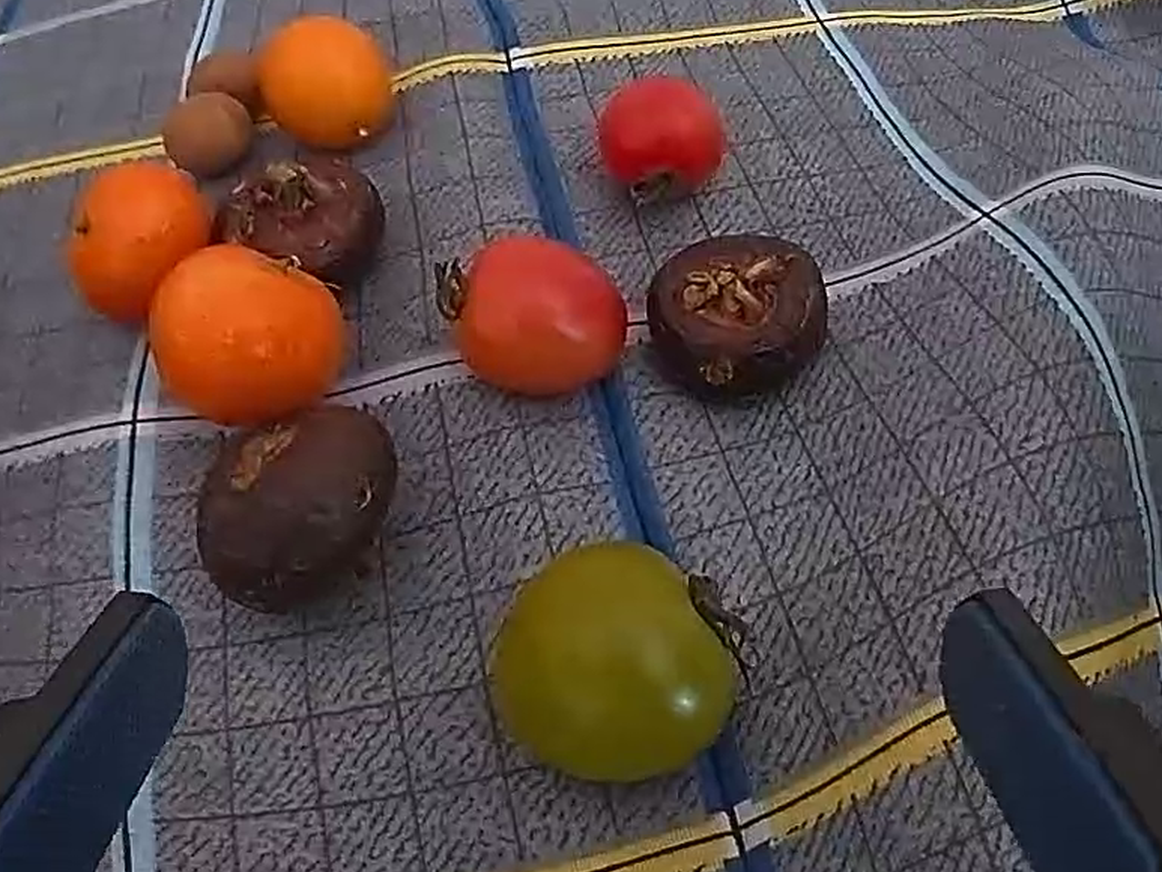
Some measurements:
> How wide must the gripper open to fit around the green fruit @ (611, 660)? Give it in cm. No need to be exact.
4 cm
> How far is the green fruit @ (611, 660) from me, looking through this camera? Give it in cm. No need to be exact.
13 cm
